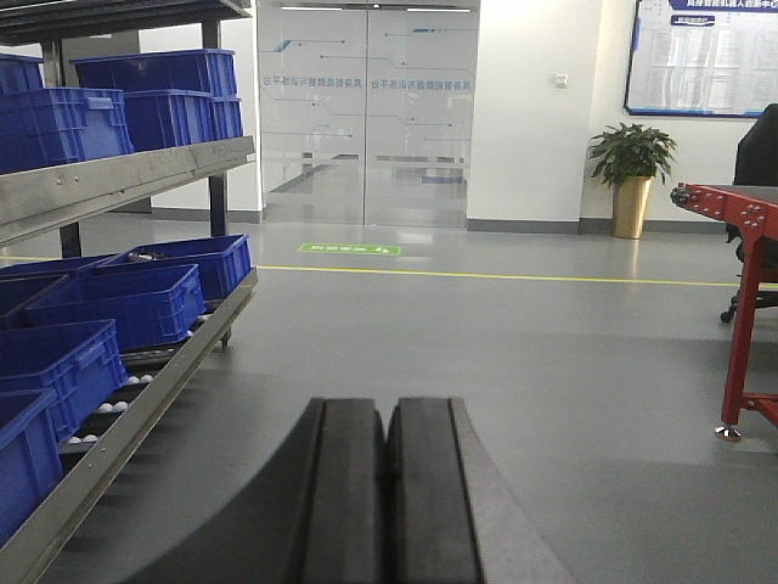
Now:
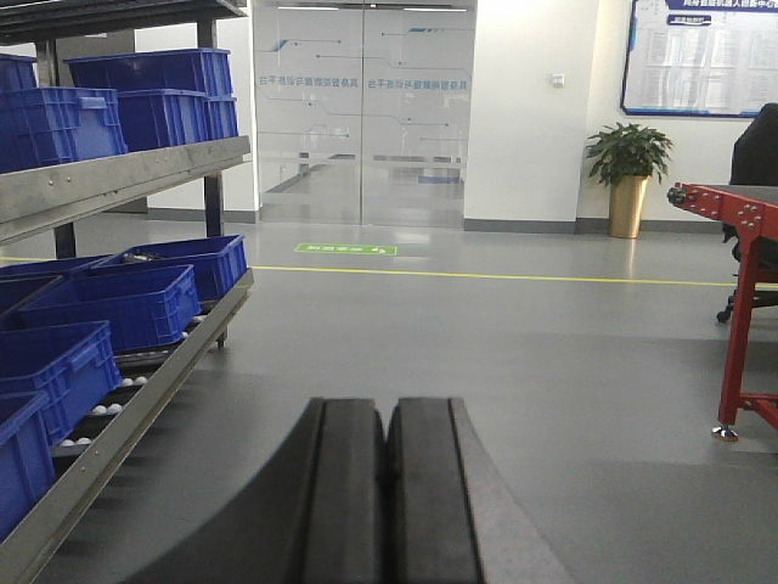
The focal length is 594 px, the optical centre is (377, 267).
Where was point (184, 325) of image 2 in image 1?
[189, 324]
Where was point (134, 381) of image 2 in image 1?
[140, 379]
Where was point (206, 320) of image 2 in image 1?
[210, 319]
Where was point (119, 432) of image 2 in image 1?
[125, 430]
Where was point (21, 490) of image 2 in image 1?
[29, 487]
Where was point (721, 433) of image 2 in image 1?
[724, 433]
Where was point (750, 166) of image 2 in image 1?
[753, 166]
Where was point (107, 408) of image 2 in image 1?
[113, 405]
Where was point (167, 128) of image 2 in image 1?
[172, 128]
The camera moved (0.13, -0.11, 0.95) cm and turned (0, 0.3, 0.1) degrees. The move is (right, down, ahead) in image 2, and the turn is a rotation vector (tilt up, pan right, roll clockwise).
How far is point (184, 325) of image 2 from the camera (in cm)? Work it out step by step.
Match in image 1: (189, 324)
Lens distortion: small
Without the rotation = (189, 324) rotated by (0, -0.3, -0.1) degrees = (186, 324)
Disparity in x = 186 - 184 = 2 px, too small to triangulate
Depth by eye ≈ 175.6 cm
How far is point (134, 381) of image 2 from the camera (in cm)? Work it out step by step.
Match in image 1: (140, 379)
Lens distortion: small
Without the rotation = (140, 379) rotated by (0, -0.3, -0.1) degrees = (137, 380)
Disparity in x = 137 - 134 = 3 px, too small to triangulate
Depth by eye ≈ 145.3 cm
